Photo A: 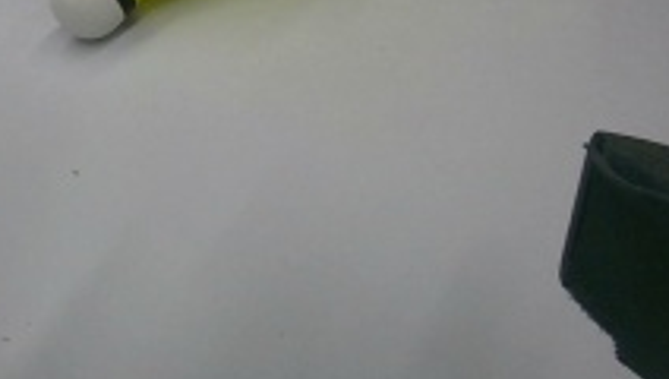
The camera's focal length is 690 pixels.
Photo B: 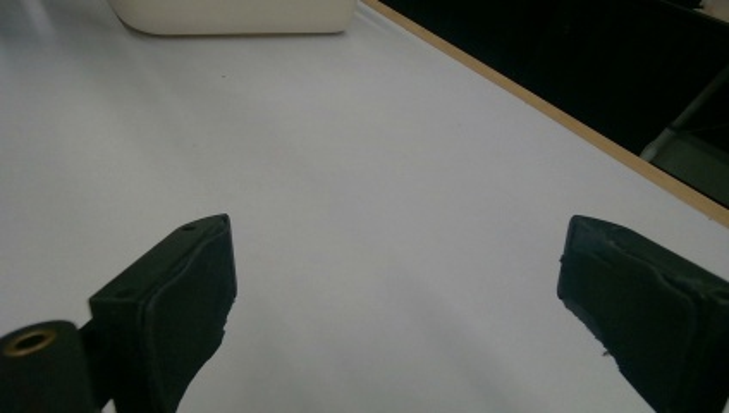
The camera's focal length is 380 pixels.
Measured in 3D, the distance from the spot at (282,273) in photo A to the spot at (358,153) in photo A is 4 centimeters.
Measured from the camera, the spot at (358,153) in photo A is 19 centimeters away.
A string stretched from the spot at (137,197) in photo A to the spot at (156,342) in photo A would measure 5 centimeters.
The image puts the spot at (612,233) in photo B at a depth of 8 centimeters.
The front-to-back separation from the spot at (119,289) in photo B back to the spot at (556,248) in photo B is 19 centimeters.
